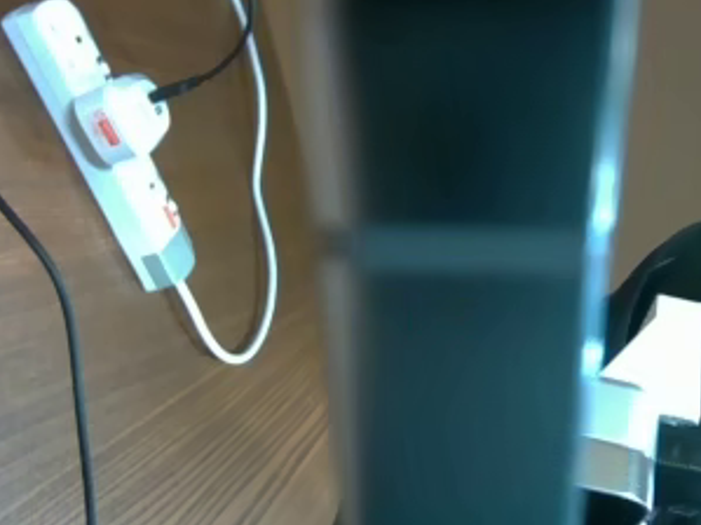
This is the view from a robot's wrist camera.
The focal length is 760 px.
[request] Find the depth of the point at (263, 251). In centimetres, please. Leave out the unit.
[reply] 80.8
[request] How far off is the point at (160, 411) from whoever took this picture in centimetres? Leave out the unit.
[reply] 57.7
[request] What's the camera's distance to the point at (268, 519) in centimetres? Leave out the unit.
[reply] 68.6
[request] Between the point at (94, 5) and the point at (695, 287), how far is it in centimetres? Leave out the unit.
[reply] 54.5
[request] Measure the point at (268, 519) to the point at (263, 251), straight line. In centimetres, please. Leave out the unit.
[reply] 26.9
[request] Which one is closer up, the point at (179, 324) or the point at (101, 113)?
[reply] point at (101, 113)
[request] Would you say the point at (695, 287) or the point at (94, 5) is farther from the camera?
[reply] point at (94, 5)
